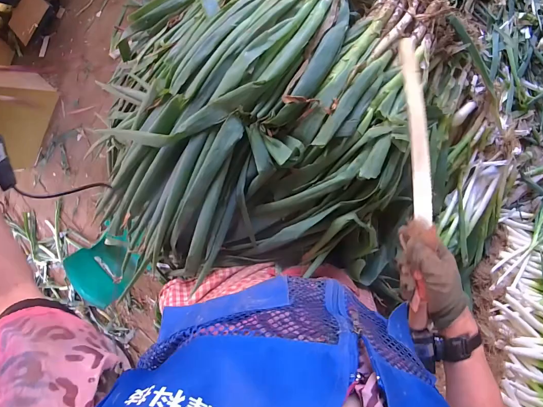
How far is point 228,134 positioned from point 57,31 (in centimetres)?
162.1

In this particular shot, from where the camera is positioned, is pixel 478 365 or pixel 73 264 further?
pixel 73 264

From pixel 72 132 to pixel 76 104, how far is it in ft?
0.52

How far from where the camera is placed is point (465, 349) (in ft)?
1.07

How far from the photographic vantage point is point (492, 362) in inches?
29.66

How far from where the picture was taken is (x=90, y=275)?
44.82 inches

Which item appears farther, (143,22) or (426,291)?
(143,22)

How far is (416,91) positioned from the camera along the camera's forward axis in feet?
1.43

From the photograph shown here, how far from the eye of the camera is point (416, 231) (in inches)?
16.03

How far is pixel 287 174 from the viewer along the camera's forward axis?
0.60 meters

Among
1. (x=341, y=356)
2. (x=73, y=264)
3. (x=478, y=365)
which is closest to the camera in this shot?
(x=341, y=356)

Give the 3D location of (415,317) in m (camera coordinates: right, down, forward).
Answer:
(0.202, 0.160, 0.388)

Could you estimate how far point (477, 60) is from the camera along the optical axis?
727 mm

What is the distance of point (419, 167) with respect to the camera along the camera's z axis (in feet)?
1.40

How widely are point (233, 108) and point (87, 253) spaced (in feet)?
3.43

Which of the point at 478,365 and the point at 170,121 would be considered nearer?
the point at 478,365

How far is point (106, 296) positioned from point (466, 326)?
128.2 cm

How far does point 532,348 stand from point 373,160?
958 millimetres

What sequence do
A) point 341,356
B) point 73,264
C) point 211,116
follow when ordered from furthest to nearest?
point 73,264 > point 211,116 > point 341,356

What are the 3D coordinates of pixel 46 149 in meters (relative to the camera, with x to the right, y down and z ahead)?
(-1.301, -0.315, 1.457)

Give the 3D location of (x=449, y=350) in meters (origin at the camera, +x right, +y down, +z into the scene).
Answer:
(0.239, 0.198, 0.341)

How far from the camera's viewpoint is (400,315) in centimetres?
33.6

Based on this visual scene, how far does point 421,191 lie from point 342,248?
36.9 cm
